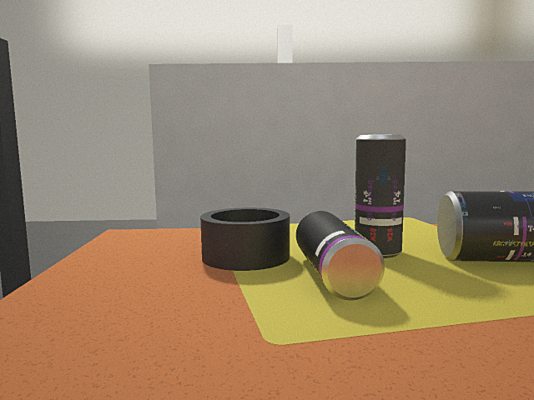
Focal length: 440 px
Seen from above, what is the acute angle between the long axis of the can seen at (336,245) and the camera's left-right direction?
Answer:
around 84°
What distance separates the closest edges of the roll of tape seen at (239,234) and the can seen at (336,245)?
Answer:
around 7 mm
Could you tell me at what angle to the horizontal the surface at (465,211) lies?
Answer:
around 55°
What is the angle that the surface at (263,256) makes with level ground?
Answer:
around 90°
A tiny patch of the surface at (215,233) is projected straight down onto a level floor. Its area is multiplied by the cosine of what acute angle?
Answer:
around 90°
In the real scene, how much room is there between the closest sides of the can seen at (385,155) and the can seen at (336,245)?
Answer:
around 19 mm
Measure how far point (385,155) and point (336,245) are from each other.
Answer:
around 152 mm
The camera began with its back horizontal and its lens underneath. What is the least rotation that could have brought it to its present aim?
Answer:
around 81°
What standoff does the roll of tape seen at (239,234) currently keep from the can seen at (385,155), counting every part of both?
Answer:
around 75 mm
